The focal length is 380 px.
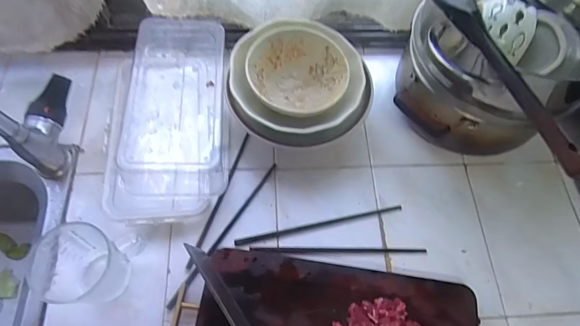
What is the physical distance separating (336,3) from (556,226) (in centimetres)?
48.1

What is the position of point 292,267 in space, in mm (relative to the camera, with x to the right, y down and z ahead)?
(4, 137, 499)

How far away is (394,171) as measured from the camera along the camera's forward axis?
0.58 m

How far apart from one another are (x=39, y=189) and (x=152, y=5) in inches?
12.49

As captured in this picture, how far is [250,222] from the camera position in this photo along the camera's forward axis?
0.55 m

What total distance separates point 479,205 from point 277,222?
0.30 m

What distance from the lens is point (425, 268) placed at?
529mm

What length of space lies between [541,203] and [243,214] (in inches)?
17.30

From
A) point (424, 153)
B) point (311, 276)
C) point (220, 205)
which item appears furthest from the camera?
point (424, 153)

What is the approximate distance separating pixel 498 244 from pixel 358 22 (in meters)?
0.42

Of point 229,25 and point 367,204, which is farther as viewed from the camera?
point 229,25

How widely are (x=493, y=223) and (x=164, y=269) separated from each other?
470mm

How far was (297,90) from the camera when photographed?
595 mm

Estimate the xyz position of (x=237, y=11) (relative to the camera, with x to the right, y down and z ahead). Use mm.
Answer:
(-86, -247, 624)

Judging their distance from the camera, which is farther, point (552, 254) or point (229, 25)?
point (229, 25)

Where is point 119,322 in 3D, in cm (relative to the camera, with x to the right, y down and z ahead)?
(-21.6, 20.3, 48.6)

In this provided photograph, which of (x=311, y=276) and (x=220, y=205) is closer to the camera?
(x=311, y=276)

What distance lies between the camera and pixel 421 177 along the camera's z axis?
1.910ft

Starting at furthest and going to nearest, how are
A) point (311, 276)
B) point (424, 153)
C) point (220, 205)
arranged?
point (424, 153) > point (220, 205) > point (311, 276)

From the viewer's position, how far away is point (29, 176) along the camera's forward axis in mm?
562

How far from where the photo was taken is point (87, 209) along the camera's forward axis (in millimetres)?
559

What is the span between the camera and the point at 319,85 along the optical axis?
1.959 ft

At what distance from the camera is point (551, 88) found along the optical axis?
484 mm
